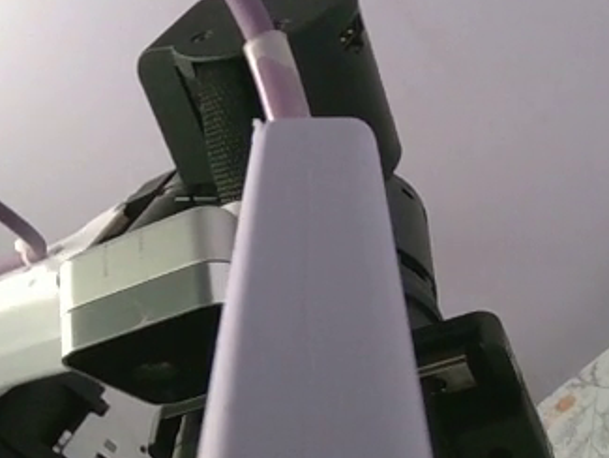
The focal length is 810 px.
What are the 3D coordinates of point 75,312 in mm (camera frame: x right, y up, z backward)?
(-49, -18, -171)

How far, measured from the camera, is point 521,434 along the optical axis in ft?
0.700

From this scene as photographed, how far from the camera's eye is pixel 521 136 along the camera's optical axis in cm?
75.1

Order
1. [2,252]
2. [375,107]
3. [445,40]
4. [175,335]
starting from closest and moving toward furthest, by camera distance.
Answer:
[175,335] < [375,107] < [445,40] < [2,252]

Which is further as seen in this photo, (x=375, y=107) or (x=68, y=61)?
(x=68, y=61)

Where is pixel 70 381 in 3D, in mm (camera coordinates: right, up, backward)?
(-150, -98, -512)

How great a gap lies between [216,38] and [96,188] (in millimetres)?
562

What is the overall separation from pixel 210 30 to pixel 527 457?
15.1cm

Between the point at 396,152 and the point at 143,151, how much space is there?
1.733 ft

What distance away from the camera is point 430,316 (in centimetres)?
24.5

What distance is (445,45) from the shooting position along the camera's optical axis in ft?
2.390

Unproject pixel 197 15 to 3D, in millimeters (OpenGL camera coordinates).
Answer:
(-32, 64, -252)

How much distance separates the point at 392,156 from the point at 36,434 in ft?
1.090

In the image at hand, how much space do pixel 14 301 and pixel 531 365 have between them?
591mm

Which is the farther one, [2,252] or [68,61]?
[2,252]

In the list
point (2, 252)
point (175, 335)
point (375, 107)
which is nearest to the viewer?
point (175, 335)

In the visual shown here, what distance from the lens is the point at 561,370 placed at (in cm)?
82.3

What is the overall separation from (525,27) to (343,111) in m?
0.538

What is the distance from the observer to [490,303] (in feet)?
2.642

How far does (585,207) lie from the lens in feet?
2.524

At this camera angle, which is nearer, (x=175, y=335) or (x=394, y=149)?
(x=175, y=335)

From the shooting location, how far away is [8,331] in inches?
15.65

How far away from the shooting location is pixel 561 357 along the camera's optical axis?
0.819 m
